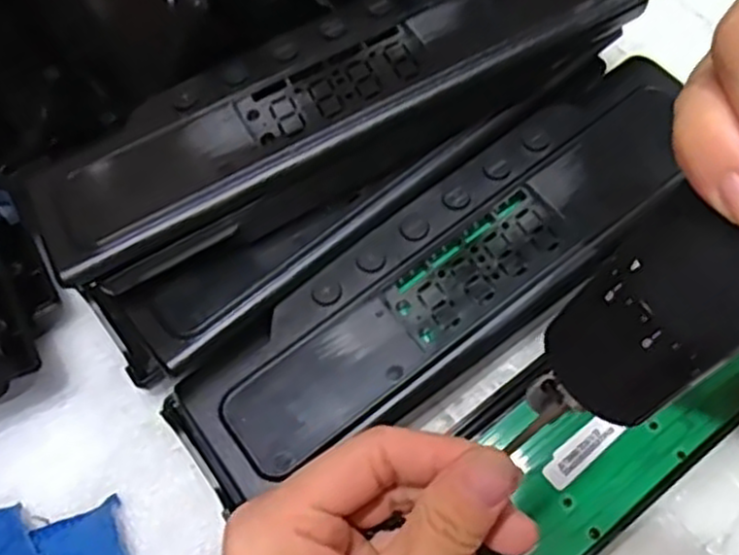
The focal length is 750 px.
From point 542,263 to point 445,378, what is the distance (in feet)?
0.19

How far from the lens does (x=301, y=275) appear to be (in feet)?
0.97

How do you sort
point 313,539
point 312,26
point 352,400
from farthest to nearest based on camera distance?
point 312,26, point 352,400, point 313,539

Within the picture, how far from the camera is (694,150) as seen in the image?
0.446ft

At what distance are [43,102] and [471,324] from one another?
8.62 inches

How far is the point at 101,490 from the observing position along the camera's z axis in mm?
299

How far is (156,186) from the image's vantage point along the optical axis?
0.911ft

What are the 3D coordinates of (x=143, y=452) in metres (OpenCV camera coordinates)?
(-0.089, 0.069, 0.304)

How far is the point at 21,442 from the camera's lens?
0.31 metres

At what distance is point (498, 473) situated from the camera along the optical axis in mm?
199

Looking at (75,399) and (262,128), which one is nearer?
(262,128)

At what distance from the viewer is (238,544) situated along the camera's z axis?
0.679ft

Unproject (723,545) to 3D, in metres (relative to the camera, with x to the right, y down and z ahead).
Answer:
(0.129, 0.097, 0.264)

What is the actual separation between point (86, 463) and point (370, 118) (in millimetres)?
176

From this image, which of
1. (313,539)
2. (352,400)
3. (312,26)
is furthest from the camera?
(312,26)

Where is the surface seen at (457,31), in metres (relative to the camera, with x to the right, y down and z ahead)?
(0.035, -0.098, 0.296)

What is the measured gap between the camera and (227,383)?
281mm

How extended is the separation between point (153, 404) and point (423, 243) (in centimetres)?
12.8

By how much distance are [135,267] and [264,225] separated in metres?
0.05

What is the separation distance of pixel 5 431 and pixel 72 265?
0.10 m

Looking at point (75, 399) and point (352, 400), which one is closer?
point (352, 400)

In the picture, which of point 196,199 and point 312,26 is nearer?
point 196,199

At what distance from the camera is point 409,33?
298mm
